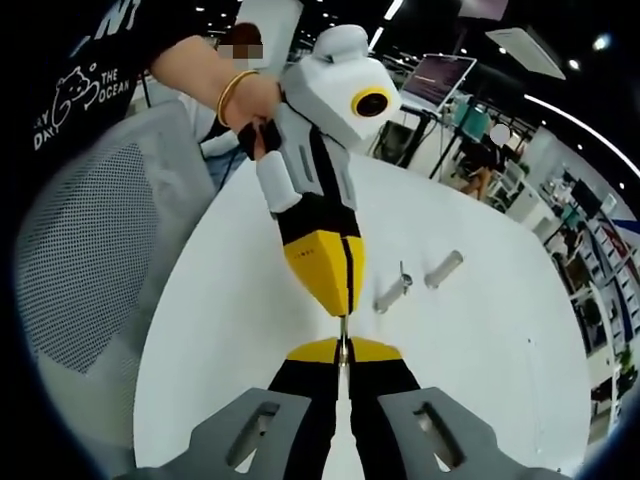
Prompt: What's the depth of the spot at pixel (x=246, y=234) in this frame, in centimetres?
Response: about 25.2 centimetres

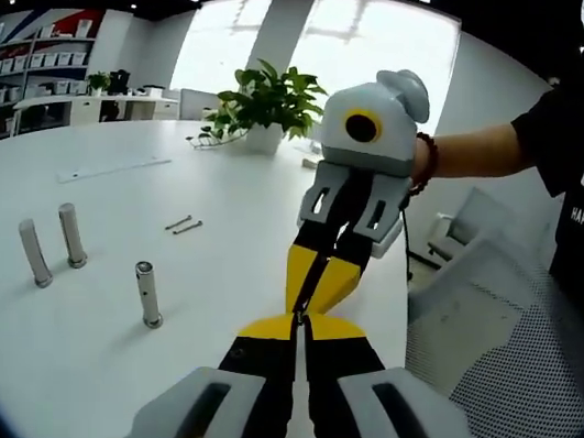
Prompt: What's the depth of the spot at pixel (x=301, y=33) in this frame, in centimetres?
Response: about 215.1 centimetres

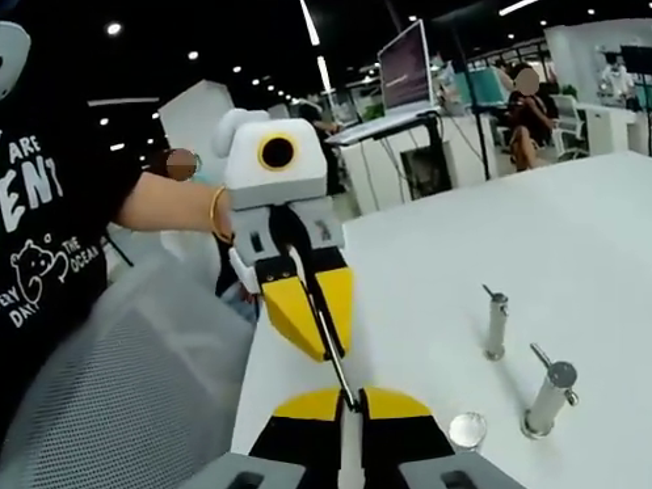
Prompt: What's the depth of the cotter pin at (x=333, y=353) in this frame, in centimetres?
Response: about 11.8 centimetres

